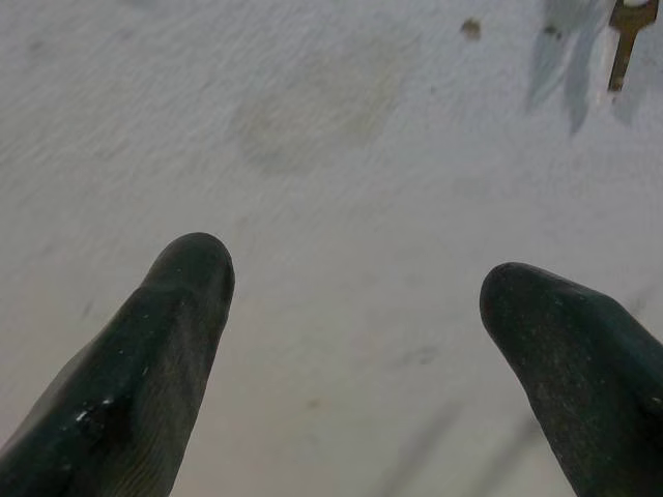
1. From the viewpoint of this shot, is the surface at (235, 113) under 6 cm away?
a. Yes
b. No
b. No
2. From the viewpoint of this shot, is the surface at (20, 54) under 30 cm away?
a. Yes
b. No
a. Yes
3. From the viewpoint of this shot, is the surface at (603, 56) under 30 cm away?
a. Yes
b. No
a. Yes
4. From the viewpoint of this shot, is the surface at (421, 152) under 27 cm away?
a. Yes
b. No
a. Yes
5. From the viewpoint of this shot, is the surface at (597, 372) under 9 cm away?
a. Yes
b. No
a. Yes
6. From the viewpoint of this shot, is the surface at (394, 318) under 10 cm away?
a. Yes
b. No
b. No
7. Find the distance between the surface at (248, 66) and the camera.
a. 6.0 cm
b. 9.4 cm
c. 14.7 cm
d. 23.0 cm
c. 14.7 cm
